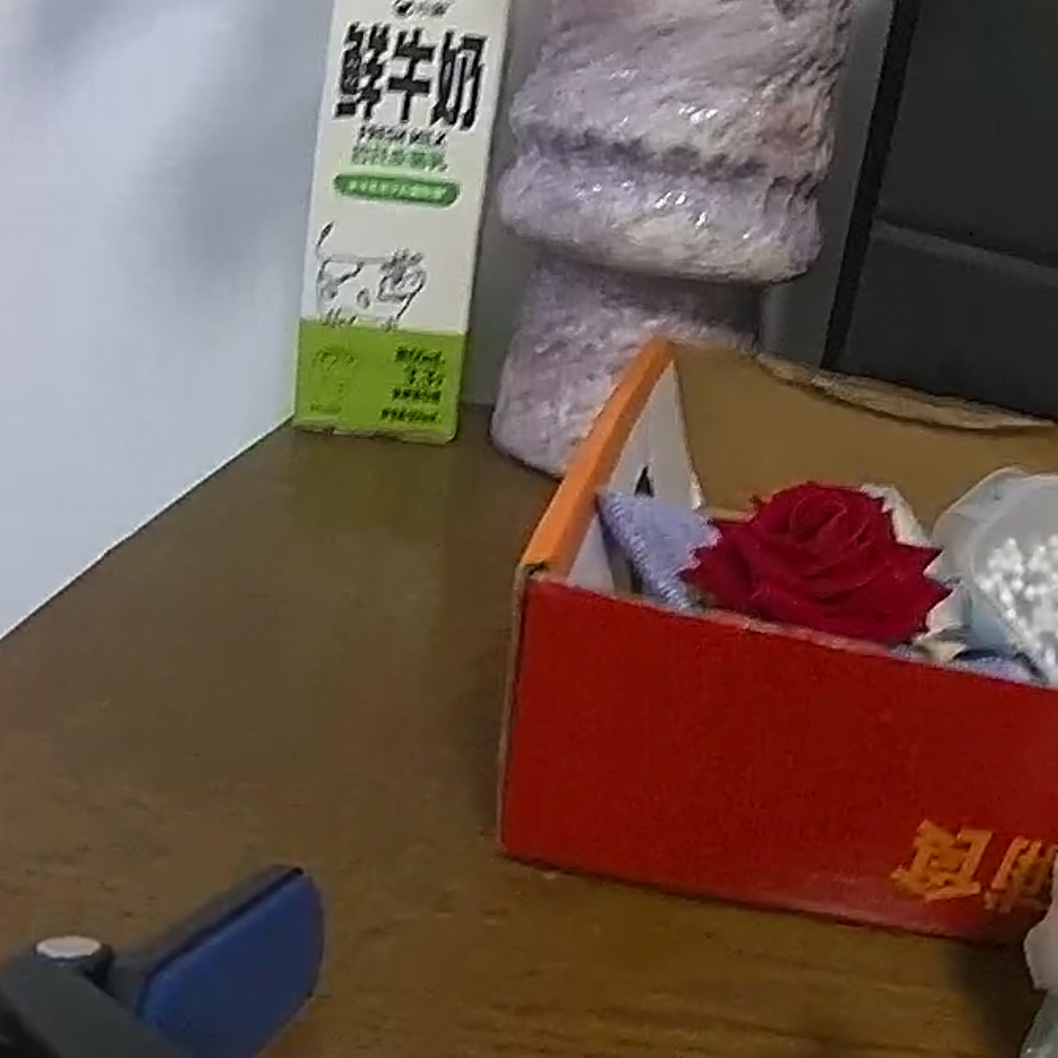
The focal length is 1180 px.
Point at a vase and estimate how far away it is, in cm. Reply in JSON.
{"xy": [671, 116], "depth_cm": 40.6}
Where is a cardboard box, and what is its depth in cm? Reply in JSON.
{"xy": [679, 750], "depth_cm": 24.0}
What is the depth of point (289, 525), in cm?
40.4
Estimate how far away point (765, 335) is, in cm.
52.3
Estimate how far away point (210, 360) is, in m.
0.602
